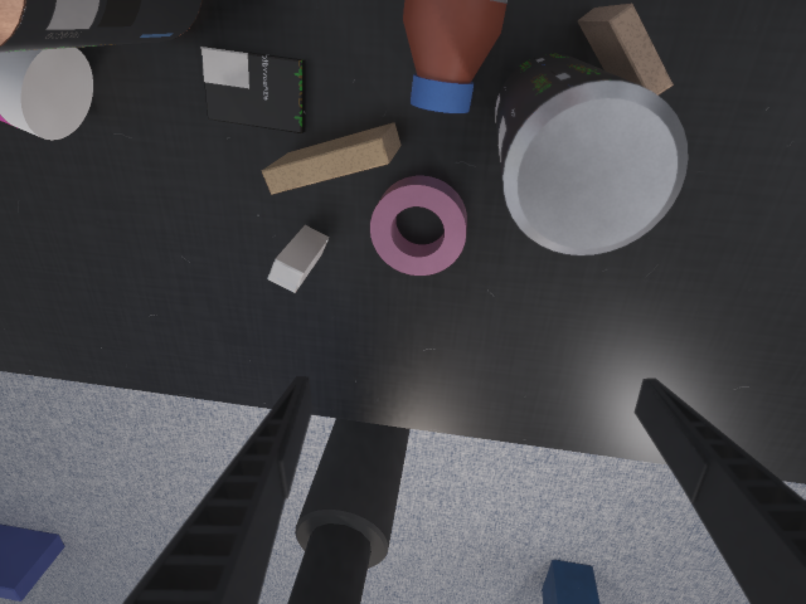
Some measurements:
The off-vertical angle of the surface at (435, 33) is 62°.
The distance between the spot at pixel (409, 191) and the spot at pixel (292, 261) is 0.077 m.
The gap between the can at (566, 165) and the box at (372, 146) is 0.054 m.
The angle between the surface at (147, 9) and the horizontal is 90°.
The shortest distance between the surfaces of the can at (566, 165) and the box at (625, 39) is 0.006 m.
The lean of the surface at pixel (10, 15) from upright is 45°.
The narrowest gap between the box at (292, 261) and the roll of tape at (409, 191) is 0.033 m.
